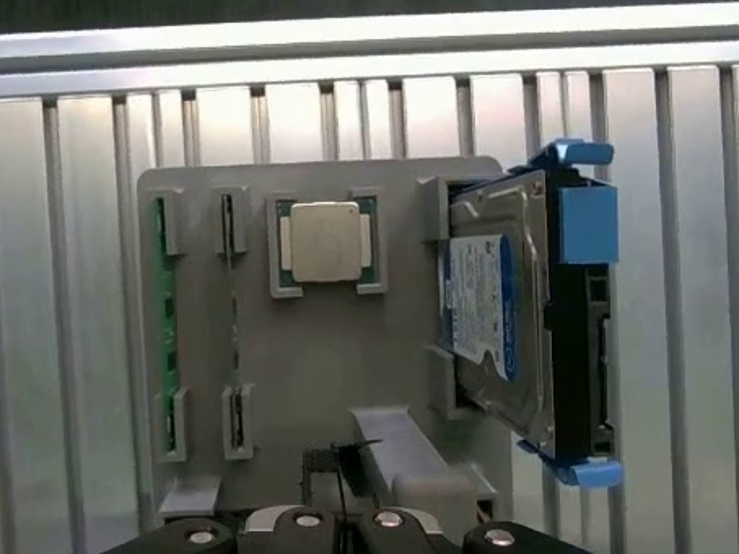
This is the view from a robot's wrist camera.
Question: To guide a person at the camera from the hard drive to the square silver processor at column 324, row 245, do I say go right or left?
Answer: Left

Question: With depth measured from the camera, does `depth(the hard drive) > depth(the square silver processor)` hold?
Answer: No

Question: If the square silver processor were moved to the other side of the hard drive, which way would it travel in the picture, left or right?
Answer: Right

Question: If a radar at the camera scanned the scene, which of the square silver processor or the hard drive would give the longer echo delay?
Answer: The square silver processor

